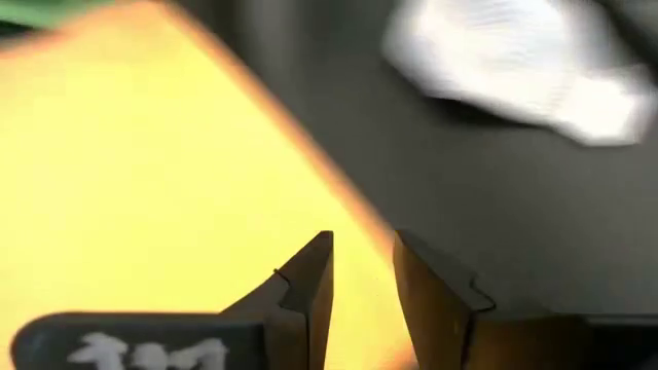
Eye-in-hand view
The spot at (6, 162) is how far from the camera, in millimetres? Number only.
191
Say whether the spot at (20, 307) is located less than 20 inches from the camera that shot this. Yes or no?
Yes.
